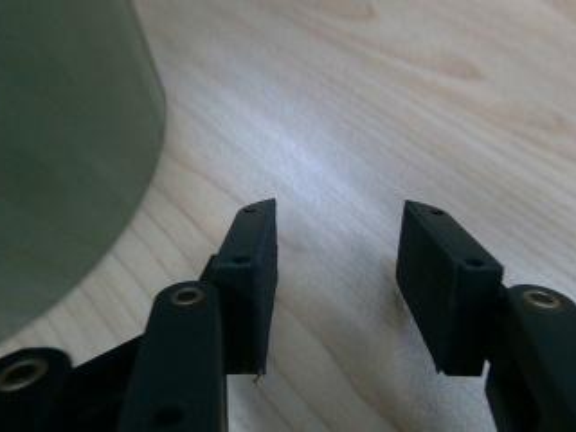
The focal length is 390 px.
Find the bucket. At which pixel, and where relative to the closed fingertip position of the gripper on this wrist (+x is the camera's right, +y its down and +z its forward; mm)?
[17,162], offset (-70, -18, -28)

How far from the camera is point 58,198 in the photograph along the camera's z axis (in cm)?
9.8

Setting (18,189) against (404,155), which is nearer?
(18,189)

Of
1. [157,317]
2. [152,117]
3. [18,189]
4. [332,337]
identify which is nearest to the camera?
[157,317]

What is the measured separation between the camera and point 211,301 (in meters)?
0.066

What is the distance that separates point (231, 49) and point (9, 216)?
0.103 metres

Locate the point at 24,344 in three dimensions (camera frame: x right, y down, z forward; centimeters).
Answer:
(-7.6, 3.7, 11.5)

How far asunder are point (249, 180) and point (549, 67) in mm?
120

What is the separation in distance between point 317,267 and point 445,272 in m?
0.051

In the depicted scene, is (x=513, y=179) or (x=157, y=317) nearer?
(x=157, y=317)

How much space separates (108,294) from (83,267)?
0.011 meters

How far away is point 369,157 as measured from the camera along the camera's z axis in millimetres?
132

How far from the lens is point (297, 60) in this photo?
0.498ft

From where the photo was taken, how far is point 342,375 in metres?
0.105

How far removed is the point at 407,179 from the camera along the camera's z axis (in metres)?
0.127

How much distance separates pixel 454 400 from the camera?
0.100 m

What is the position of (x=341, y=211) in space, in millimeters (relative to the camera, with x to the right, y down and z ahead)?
(17, -1, 124)

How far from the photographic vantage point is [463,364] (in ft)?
0.243
